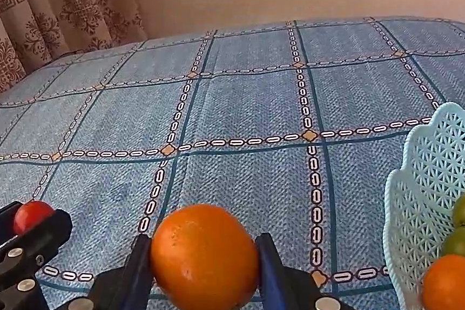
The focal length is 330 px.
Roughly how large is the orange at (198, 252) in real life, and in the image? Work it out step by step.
Actual span ≈ 4.0 cm
Opposite edges: (169, 214), (240, 307)
Apparent span = √((240 − 169)² + (307 − 214)²) = 117 px
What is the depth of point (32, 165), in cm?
33.0
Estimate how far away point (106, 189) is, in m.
0.285
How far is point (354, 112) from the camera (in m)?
0.282
